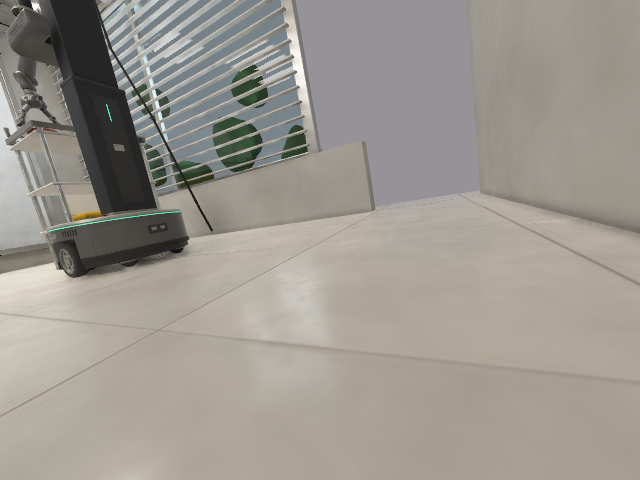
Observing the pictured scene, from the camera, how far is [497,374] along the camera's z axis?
186 mm

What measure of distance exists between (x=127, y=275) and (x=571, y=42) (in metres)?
1.524

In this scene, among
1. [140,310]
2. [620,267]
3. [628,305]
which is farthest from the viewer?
[140,310]

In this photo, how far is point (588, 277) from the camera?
306mm

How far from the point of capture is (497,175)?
1.310 metres

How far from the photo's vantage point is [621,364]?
0.576 ft

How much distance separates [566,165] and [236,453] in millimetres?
901

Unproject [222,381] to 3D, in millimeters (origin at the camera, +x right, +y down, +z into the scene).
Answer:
(-94, 136, 235)

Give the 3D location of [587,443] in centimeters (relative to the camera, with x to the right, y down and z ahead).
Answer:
(14.4, 10.9, 13.1)

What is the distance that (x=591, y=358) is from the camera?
185mm

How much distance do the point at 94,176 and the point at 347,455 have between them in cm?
163.5

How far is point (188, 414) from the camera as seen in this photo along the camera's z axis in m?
0.202

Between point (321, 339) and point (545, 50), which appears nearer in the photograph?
point (321, 339)

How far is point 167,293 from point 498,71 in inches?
61.65

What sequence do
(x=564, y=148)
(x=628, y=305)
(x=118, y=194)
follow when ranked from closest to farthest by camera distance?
(x=628, y=305) → (x=564, y=148) → (x=118, y=194)

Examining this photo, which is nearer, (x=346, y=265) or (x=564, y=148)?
(x=346, y=265)

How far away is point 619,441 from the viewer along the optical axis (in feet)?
0.426

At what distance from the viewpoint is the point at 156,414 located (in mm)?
208

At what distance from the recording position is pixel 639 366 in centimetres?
17.1

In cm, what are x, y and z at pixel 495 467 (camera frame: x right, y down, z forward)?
(9.2, 11.9, 12.8)

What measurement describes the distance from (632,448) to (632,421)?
0.020 meters

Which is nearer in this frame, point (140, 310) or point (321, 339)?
point (321, 339)

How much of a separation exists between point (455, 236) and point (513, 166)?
686mm
